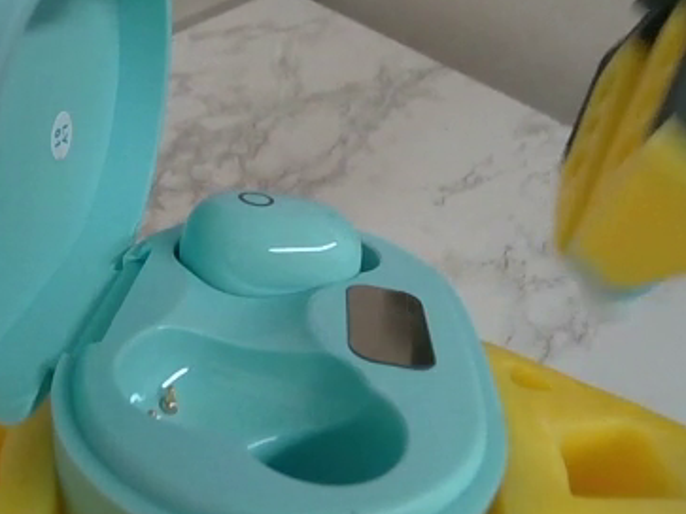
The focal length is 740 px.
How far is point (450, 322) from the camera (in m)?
0.07
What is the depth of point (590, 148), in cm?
19.5
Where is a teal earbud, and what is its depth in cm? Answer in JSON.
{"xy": [269, 242], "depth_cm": 7.9}
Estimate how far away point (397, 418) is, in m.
0.06
